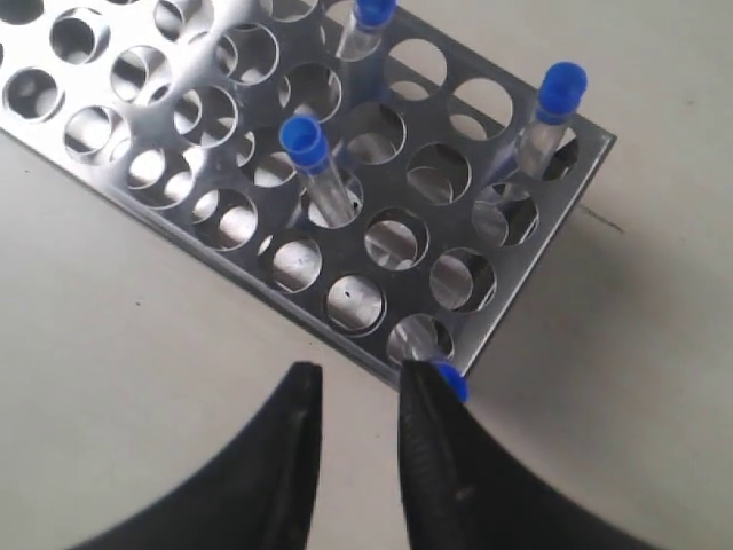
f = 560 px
Where does the blue-capped tube at (304, 142) sit relative to the end effector, in its frame, along all three axes? Reply in plain English. Answer: 2 centimeters to the left, 5 centimeters up and 5 centimeters forward in the hand's frame.
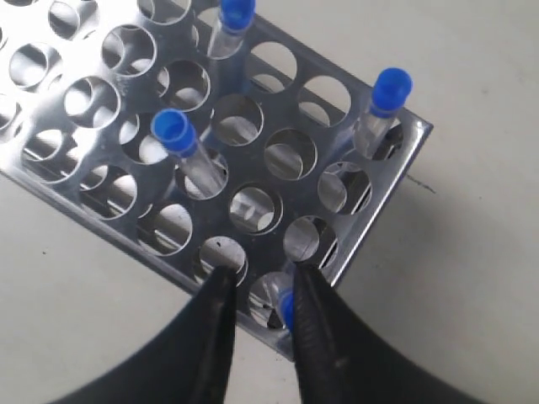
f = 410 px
Where does the blue-capped tube at (392, 90) sit relative to the end effector, in its frame, along all three axes? Reply in plain English. Answer: 4 centimeters to the right, 5 centimeters up and 3 centimeters forward in the hand's frame.
